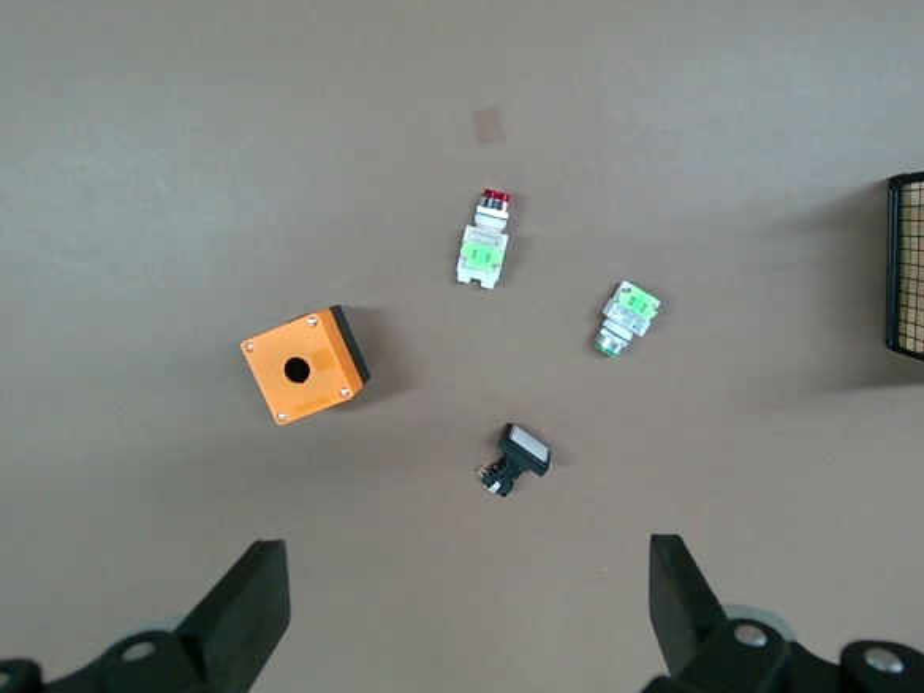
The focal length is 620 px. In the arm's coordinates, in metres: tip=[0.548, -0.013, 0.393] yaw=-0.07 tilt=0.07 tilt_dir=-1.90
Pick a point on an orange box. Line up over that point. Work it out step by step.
Orange box: pixel (307, 364)
Where the gripper would land: (508, 318)
Error right in the picture: about -0.169 m
Error up in the picture: about -0.027 m
Picture right, in the arm's axes = (cos(yaw), sin(yaw)) = (cos(-0.07), sin(-0.07)) = (0.998, -0.070)
Picture up, in the arm's axes = (-sin(yaw), cos(yaw)) = (0.070, 0.998)
Move = error right * picture right + error up * picture up = -0.169 * (0.998, -0.070) + (-0.027) * (0.070, 0.998) = (-0.171, -0.015) m
Target = tip + move = (0.548, -0.013) + (-0.171, -0.015) = (0.377, -0.028) m
Distance to move = sqrt((-0.171)^2 + (-0.015)^2) = 0.172 m
Lined up to begin with (within 0.02 m)? 0.172 >= 0.02, so no
